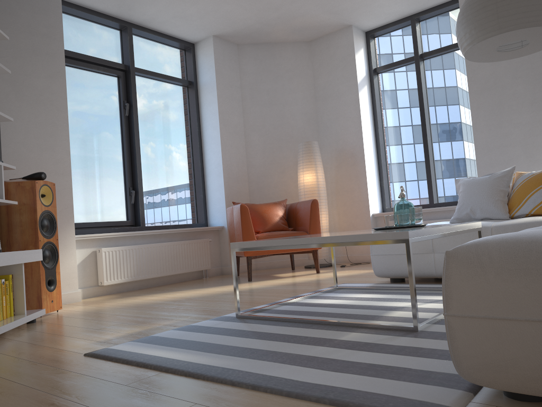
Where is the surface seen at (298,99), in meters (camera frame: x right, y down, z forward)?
(0.37, -1.39, 6.29)

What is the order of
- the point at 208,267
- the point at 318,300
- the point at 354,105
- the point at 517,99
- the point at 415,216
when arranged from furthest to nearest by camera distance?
the point at 354,105 > the point at 208,267 > the point at 517,99 > the point at 318,300 > the point at 415,216

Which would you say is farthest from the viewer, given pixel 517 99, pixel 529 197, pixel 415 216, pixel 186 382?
pixel 517 99

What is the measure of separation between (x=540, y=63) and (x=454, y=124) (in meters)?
1.17

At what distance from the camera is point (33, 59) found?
4139 millimetres

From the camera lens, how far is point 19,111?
3997 mm

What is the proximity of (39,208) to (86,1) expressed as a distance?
2525 millimetres

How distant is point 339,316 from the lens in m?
2.49

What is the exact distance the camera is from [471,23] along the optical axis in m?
2.67

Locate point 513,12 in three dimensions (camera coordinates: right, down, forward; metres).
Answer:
(1.30, -1.02, 2.51)

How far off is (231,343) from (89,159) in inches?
139

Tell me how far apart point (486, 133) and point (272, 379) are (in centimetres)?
429

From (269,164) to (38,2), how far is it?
3139 millimetres

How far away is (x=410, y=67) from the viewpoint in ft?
19.5

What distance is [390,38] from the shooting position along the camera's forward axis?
20.1 feet

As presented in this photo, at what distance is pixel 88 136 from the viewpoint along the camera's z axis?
4973 millimetres

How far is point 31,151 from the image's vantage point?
404 cm

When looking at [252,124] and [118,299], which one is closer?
[118,299]

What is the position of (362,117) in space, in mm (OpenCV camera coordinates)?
(1156, -1076, 5910)

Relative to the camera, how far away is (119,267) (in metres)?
4.63

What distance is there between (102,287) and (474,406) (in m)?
4.00

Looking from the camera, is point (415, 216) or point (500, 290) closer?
point (500, 290)

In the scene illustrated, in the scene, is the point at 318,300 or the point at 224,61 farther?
the point at 224,61
